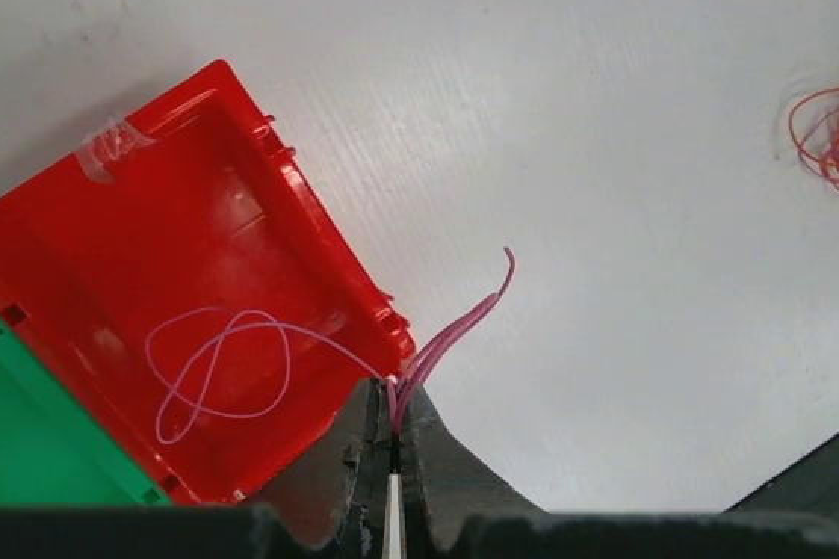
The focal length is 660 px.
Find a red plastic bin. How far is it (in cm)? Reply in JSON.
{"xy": [142, 239], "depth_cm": 31.3}
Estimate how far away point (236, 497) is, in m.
0.303
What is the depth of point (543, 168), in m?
0.373
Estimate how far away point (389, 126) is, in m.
0.339
